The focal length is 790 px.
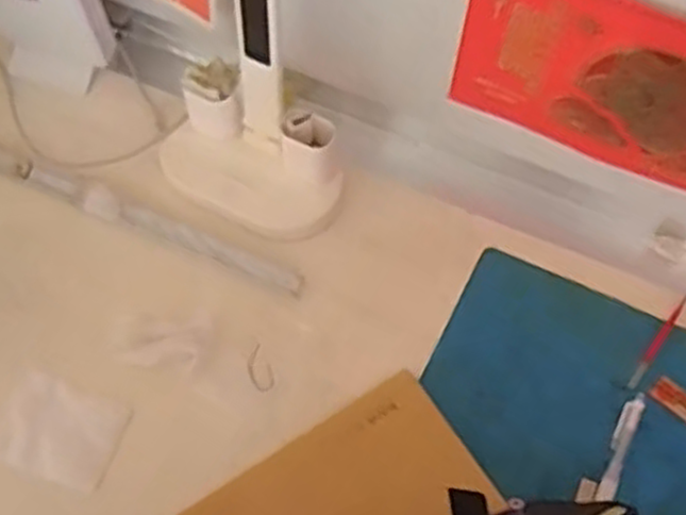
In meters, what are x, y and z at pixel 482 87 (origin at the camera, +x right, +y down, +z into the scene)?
(0.112, -0.134, 0.665)

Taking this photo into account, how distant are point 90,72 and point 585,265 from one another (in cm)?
49.3

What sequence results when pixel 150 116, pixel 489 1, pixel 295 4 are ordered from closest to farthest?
pixel 489 1
pixel 295 4
pixel 150 116

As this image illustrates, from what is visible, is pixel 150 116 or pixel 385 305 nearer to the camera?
pixel 385 305

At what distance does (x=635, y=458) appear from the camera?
611 mm

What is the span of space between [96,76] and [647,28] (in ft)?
1.625

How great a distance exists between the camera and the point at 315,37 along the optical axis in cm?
68.0

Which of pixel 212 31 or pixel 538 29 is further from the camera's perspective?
pixel 212 31

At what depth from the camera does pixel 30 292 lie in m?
0.691

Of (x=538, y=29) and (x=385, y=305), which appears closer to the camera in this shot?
(x=538, y=29)

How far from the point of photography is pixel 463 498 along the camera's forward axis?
43.1 cm

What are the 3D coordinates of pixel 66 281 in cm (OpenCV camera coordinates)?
(-24.3, 2.2, 69.1)

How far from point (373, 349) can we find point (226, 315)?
12.7 centimetres

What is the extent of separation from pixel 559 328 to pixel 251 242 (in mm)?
274

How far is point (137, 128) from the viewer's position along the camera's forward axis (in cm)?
74.1

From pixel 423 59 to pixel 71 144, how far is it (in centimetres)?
31.7

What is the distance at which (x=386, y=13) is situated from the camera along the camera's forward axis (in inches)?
25.24

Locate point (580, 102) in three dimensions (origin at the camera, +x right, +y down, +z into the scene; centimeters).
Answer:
(18.1, -11.6, 63.0)

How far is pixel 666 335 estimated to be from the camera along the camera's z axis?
665mm

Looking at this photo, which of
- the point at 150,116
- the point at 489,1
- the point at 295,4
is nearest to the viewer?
the point at 489,1

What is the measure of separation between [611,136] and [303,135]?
0.246 metres

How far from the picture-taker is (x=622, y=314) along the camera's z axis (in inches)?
26.72

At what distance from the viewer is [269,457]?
2.033 ft
